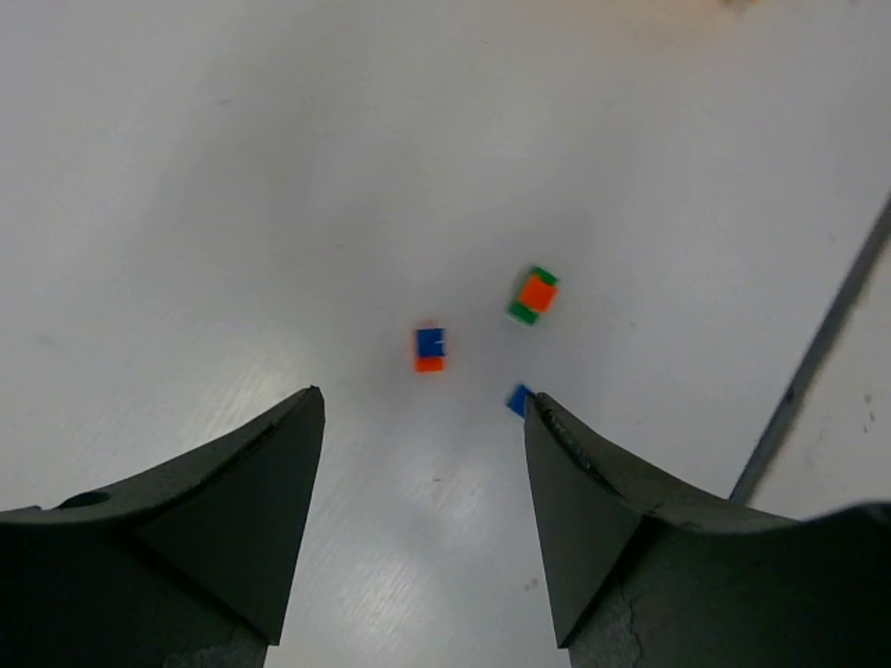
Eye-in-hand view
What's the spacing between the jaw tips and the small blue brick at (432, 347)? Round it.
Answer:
Approximately 15 centimetres.
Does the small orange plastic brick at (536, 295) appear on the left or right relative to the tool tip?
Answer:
Right.
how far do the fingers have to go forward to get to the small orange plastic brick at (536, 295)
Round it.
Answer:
Approximately 13 centimetres.
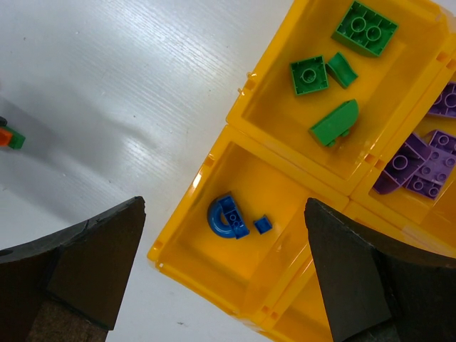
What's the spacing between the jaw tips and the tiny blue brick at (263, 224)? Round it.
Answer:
Approximately 17 centimetres.
